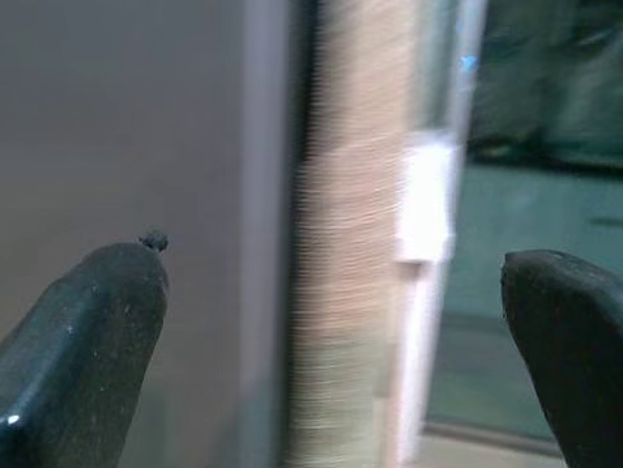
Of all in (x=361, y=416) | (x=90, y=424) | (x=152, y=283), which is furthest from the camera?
(x=361, y=416)

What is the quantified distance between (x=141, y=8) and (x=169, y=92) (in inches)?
0.85

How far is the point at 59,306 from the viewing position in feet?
0.23

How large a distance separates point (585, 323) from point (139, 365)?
6.6 centimetres

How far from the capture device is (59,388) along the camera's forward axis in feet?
0.20

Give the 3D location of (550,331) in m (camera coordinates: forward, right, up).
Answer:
(0.085, 0.037, -0.015)

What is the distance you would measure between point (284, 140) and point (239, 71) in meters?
0.02

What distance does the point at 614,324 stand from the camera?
72 mm

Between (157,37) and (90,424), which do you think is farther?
(157,37)

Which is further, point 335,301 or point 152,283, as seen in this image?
point 335,301

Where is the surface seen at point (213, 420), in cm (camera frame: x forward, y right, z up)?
(17.0, -3.1, -5.9)

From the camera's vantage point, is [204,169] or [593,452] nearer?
[593,452]

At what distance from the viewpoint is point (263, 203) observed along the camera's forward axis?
0.14 m

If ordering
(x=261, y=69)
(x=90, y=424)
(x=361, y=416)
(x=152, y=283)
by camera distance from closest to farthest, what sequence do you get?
1. (x=90, y=424)
2. (x=152, y=283)
3. (x=261, y=69)
4. (x=361, y=416)

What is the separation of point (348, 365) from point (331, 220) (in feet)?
0.16

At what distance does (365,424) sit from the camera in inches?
7.18

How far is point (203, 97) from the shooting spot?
0.14 m

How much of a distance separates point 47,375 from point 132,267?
2.6cm

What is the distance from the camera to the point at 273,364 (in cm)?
16.2

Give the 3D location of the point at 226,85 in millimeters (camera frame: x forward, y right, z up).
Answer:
(134, -22, 38)

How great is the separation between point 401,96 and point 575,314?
0.277ft

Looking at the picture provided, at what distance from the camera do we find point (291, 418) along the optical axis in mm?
173

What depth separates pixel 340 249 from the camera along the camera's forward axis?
0.15 metres
